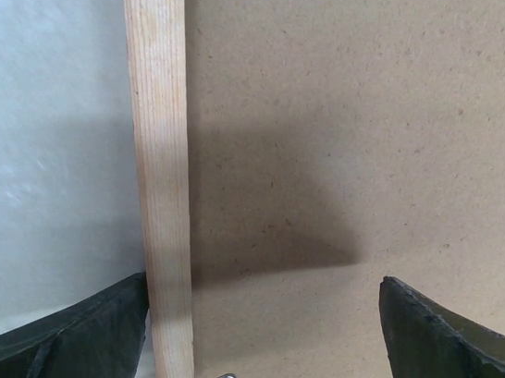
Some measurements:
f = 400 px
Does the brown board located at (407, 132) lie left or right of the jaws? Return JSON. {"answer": "right"}
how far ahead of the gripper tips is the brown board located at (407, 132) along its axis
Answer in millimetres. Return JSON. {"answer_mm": 38}
